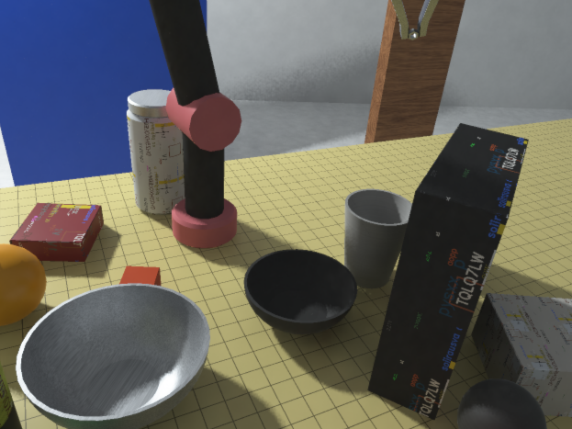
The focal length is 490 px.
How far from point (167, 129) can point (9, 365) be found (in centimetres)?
30.4

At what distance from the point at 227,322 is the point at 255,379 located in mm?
78

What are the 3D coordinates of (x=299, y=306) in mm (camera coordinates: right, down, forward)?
(15, 99, 533)

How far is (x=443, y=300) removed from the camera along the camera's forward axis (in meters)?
0.367

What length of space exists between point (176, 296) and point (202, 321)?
0.041 m

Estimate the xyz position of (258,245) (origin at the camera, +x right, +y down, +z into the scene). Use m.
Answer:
(-0.035, 0.040, 0.630)

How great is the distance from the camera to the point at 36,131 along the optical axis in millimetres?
2119

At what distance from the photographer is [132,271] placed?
0.517 m

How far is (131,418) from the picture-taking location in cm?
35.3

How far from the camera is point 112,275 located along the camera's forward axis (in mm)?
562

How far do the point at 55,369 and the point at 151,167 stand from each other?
282 mm

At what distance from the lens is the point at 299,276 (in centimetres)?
55.9

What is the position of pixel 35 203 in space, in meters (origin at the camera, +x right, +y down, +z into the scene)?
(-0.335, -0.015, 0.676)

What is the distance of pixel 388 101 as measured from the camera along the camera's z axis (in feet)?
7.169

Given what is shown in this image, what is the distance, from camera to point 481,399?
1.237 ft

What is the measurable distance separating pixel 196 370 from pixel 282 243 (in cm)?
27.2

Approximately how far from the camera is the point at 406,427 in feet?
1.372

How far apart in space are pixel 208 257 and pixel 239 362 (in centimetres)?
16.7
